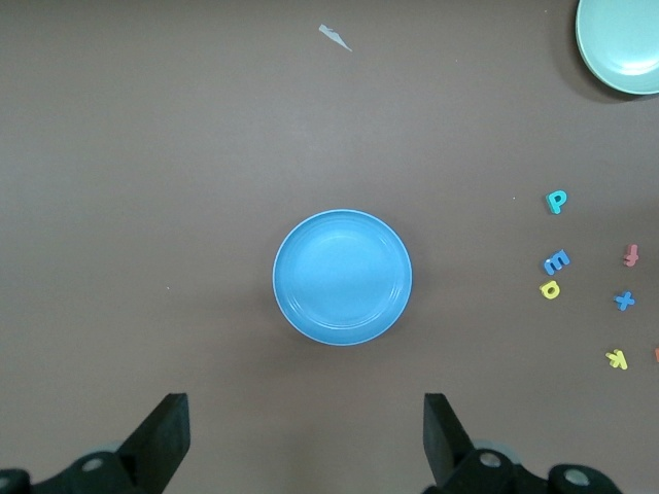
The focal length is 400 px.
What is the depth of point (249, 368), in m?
0.605
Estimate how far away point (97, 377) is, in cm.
60.1
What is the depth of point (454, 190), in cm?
57.7
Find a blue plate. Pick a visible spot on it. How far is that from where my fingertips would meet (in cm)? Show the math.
Where the fingertips would meet: pixel (307, 402), depth ≈ 16.4 cm
Blue plate: pixel (342, 272), depth ≈ 58.1 cm
Forward = object depth - fingertip depth = 58.1 - 16.4 = 41.7 cm
Right of the fingertips ≈ 2.4 cm
Down from the fingertips ≈ -3.2 cm
Total distance = √(forward² + right² + down²) = √(41.7² + 2.4² + (-3.2)²) = 41.9 cm
